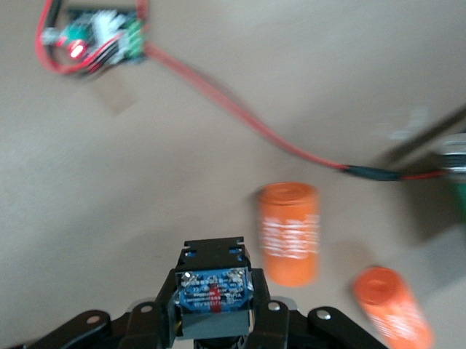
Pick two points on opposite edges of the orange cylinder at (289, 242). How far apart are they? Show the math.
Real size ≈ 8.8 cm
Edges: (289, 182), (289, 286)
Size in the image = 286 - 182 = 104 px
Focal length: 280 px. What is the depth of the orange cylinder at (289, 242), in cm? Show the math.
Distance from the camera = focal length · real size / size in the image = 280 · 8.8 / 104 = 23.7 cm
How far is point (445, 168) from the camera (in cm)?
20.5
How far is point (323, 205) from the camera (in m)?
0.267
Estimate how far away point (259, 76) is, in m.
0.225
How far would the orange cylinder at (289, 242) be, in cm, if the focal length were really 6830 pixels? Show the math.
Distance from the camera = focal length · real size / size in the image = 6830 · 8.8 / 104 = 577.9 cm
